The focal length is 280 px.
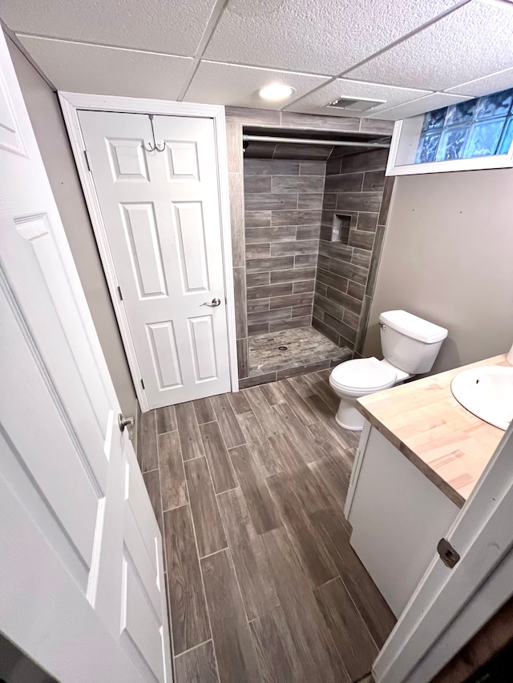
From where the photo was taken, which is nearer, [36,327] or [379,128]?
[36,327]

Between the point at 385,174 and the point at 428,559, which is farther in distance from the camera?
the point at 385,174

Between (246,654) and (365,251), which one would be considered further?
(365,251)

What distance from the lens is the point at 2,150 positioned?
462mm

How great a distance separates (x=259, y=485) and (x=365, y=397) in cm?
95

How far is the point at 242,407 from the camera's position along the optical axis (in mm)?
2311

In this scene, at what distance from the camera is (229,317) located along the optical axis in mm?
2197

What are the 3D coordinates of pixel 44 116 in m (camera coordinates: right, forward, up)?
(-0.89, 1.18, 0.95)

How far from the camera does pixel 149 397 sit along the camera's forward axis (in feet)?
7.34

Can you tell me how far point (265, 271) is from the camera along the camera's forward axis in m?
3.00

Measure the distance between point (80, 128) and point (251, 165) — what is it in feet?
4.83

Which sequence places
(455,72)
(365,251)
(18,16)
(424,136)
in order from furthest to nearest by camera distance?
(365,251) > (424,136) > (455,72) > (18,16)

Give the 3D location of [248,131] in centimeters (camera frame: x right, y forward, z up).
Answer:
(-5, 199, 149)

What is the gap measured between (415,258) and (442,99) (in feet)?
2.95

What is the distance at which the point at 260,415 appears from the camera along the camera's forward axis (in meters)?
2.22

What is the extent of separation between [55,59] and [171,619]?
223 centimetres

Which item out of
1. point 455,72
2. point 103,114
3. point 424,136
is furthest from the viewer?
point 424,136

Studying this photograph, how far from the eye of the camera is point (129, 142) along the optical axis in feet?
5.10

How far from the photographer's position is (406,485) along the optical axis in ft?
3.29

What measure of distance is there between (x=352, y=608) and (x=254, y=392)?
4.99 ft

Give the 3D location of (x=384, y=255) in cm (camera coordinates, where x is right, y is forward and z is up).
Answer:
(105, 230, 70)

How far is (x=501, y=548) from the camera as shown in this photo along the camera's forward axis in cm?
48

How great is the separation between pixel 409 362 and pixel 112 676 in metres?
2.03
